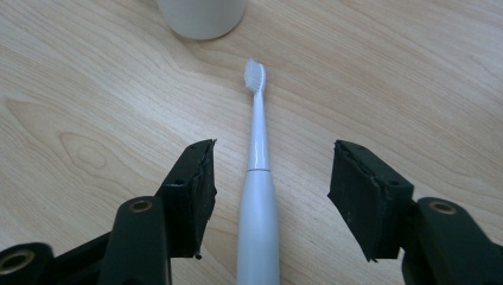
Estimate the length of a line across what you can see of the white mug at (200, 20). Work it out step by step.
True size ≈ 6.1 cm
Edges: (165, 20), (241, 20)
Size in pixels = 241 - 165 = 76 px
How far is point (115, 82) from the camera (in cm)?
20.3
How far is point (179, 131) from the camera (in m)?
0.190
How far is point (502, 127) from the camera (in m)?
0.186
